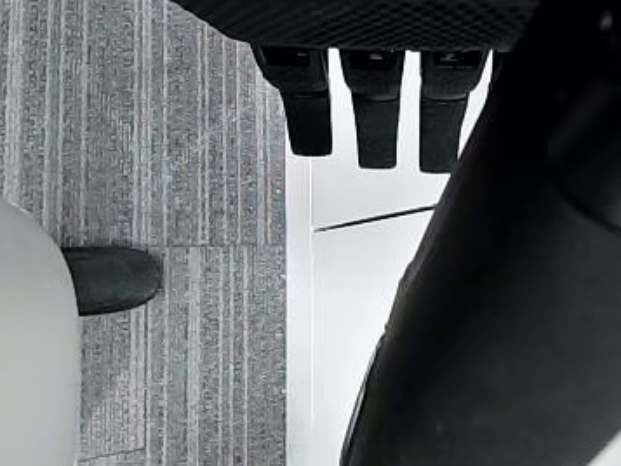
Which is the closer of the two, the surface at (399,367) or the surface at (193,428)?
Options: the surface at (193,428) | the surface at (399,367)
the surface at (399,367)
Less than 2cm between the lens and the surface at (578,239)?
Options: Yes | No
No
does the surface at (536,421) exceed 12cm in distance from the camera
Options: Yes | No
No
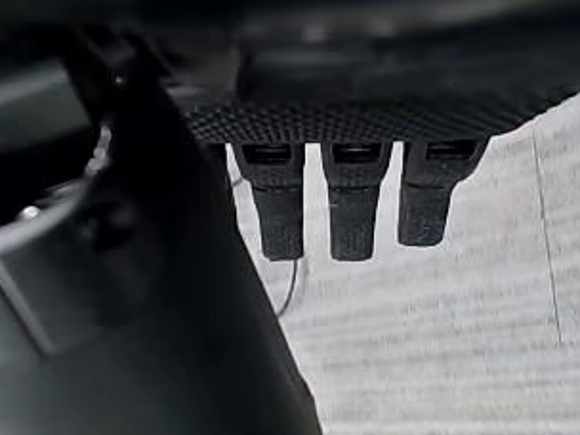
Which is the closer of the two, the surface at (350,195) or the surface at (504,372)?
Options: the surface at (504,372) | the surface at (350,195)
the surface at (350,195)
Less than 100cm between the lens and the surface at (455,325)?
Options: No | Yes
Yes
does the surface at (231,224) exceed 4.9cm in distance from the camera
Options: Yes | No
Yes
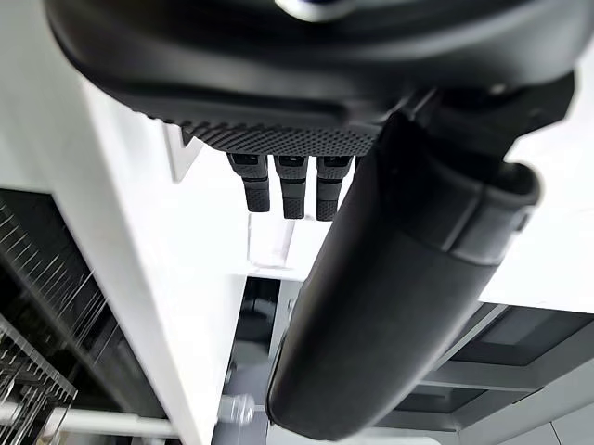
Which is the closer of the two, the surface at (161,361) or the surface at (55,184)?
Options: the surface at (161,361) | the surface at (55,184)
the surface at (55,184)
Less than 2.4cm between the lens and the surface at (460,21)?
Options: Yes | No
No
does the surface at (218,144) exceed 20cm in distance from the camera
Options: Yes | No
No
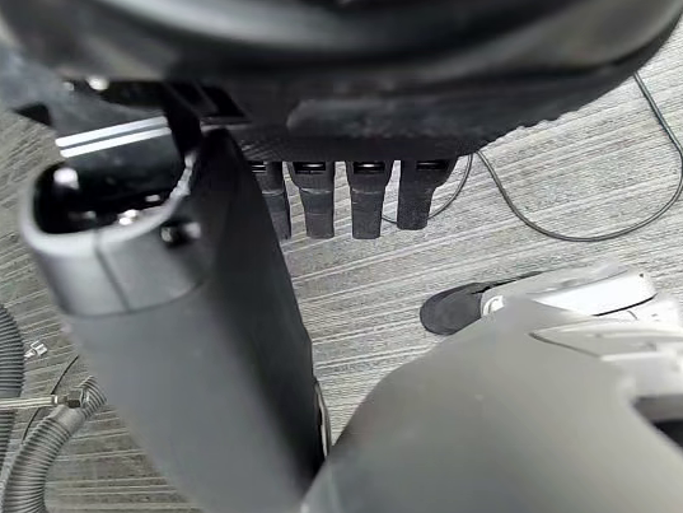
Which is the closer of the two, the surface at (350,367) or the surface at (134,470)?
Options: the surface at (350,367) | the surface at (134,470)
the surface at (350,367)
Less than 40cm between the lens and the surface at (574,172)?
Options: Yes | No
No
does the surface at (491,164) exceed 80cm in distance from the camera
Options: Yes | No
No
